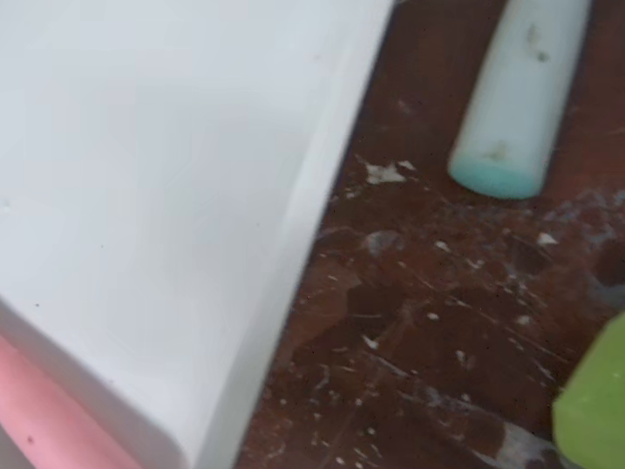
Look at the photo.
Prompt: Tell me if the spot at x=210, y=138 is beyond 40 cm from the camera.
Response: No

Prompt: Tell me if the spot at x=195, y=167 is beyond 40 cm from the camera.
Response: No

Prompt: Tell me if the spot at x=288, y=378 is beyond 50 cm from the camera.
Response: No

